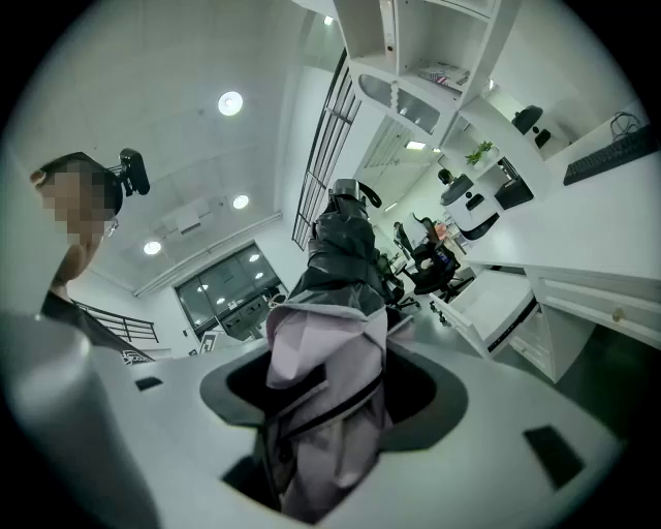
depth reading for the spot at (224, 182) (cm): 348
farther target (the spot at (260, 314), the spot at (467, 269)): spot at (260, 314)
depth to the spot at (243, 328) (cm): 446
